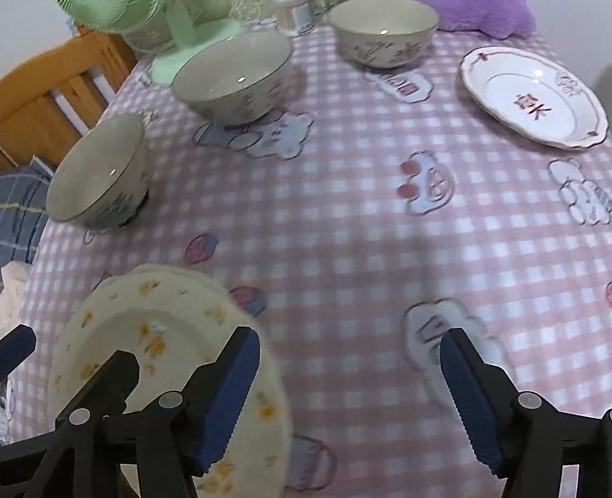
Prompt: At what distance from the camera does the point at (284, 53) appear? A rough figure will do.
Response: 11 inches.

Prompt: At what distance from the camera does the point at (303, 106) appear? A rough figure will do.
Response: 13 inches.

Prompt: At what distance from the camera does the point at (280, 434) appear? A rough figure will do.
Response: 6 inches.

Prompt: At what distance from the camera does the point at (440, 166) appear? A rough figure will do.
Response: 11 inches.

